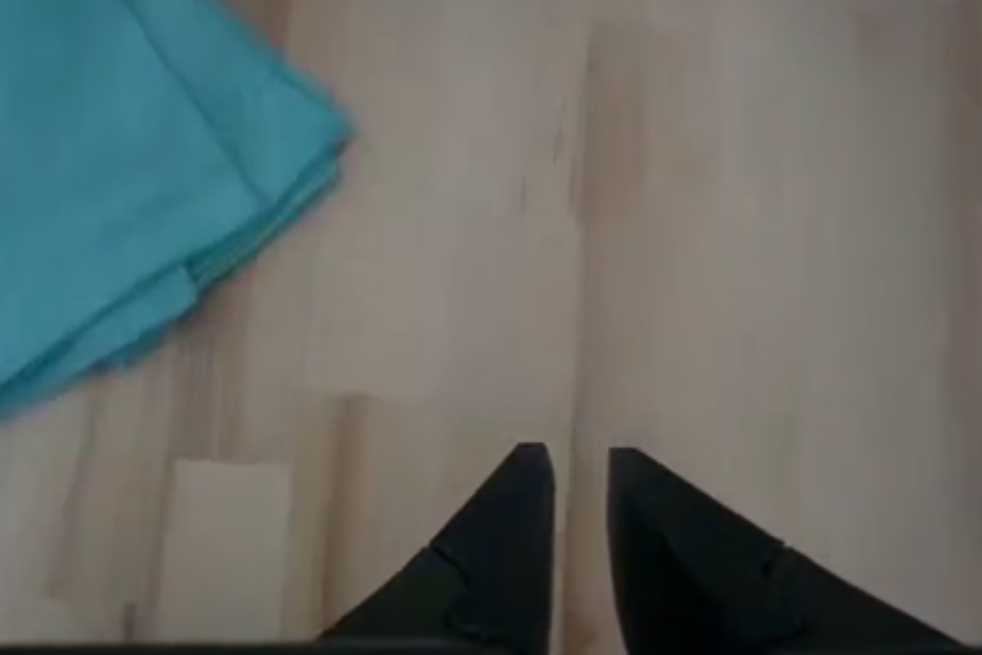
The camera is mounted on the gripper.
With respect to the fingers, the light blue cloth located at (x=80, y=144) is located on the left.
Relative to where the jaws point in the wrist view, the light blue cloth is 1 inch up.
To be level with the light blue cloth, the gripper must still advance 7 inches.
